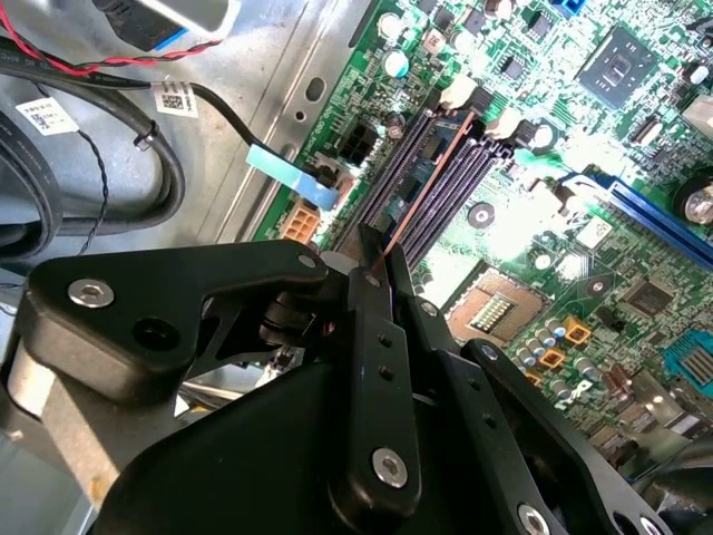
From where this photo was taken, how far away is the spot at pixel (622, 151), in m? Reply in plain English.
The distance between the lens and the spot at pixel (622, 151) is 0.180 metres.
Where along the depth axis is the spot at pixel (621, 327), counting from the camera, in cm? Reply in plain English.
From the lens, the spot at pixel (621, 327) is about 21.6 centimetres away.
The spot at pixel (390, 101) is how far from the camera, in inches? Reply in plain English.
The spot at pixel (390, 101) sits 6.5 inches from the camera.
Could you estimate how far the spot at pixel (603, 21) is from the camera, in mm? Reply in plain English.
Relative to the camera, the spot at pixel (603, 21) sits at a depth of 155 millimetres.
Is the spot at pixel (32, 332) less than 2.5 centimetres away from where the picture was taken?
Nope.
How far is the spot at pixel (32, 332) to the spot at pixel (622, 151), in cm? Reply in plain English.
Measured point to point, the spot at pixel (32, 332) and the spot at pixel (622, 151) are 20.4 centimetres apart.
